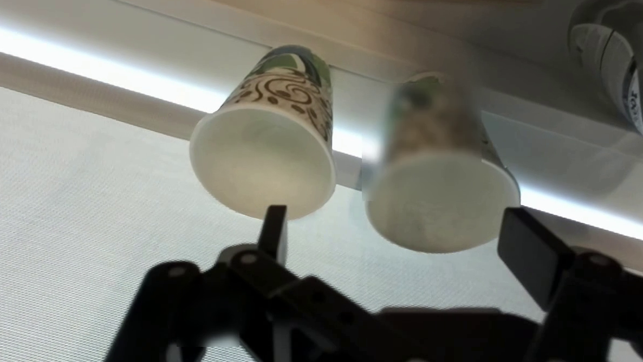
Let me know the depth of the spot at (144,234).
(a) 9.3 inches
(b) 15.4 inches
(a)
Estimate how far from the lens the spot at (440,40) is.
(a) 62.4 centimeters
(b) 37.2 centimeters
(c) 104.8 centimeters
(b)
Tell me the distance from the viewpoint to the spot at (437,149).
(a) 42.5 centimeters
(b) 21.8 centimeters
(b)
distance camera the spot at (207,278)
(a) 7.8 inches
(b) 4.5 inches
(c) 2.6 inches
(b)
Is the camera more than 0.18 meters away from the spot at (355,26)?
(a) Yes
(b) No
(a)
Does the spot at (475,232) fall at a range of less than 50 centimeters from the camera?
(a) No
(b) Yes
(b)
